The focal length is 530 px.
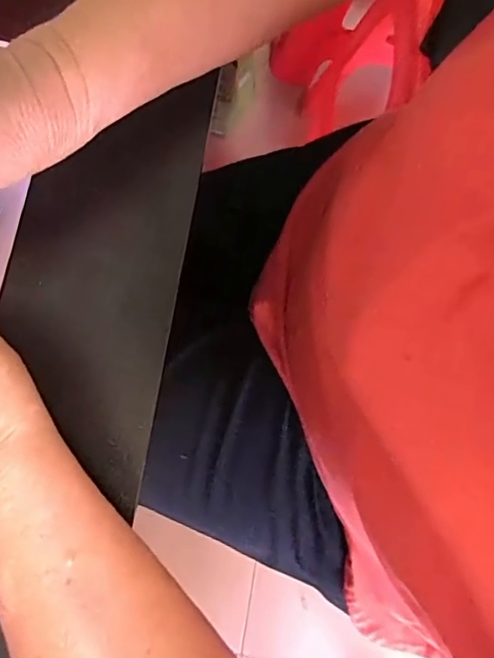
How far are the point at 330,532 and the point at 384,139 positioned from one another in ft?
0.854

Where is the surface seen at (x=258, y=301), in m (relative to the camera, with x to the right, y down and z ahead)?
(0.006, -0.025, 0.415)

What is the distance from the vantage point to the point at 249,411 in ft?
1.323

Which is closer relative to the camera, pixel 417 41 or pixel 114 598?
pixel 114 598

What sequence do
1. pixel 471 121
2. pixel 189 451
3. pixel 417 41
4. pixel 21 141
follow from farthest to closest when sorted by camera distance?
pixel 417 41, pixel 189 451, pixel 471 121, pixel 21 141

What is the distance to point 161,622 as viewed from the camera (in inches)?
8.45

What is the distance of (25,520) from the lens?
194mm

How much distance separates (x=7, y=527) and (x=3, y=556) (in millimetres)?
11

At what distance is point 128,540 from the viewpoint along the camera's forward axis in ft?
0.741

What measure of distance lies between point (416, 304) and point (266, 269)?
197 millimetres

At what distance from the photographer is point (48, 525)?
0.645ft

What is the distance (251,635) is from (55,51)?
1.040 m

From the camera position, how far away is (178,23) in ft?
0.718

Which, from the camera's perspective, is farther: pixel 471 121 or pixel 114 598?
pixel 471 121

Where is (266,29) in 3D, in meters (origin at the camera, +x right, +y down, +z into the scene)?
(0.009, -0.150, 0.251)

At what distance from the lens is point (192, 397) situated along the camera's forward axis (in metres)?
0.397

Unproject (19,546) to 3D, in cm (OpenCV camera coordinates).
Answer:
(-8.4, 7.7, 19.4)

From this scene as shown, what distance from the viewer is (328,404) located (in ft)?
1.009

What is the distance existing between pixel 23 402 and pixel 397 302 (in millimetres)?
162

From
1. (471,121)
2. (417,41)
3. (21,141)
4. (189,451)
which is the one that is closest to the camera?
(21,141)

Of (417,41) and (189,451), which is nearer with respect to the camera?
(189,451)

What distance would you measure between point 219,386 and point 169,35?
0.819ft

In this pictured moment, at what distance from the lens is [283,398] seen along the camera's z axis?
40.4 cm
